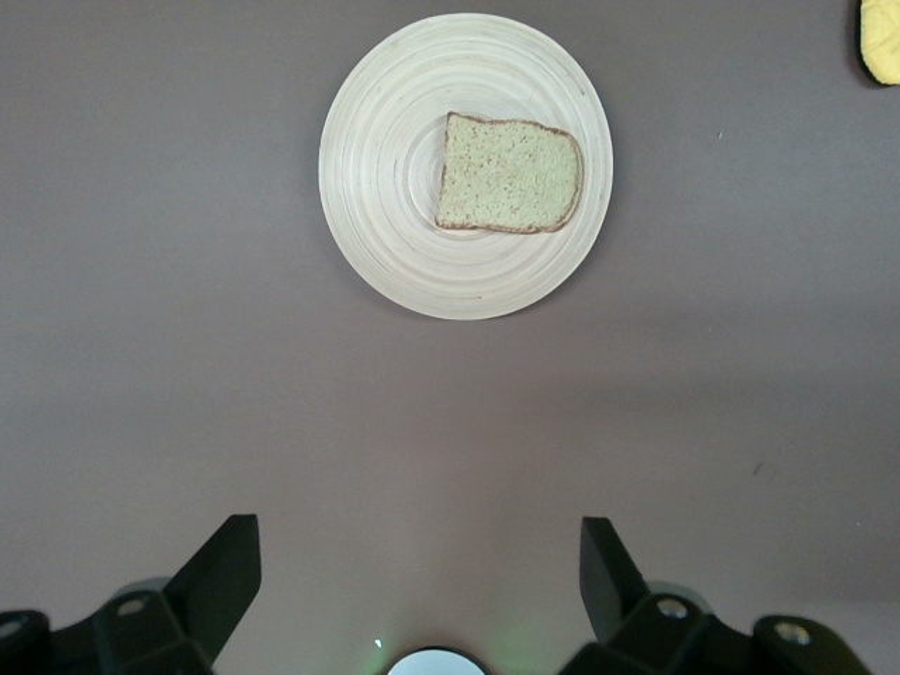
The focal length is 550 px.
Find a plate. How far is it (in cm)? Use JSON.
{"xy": [488, 66], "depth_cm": 54.9}
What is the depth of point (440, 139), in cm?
58.2
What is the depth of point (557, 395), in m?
0.629
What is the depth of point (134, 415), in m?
0.663
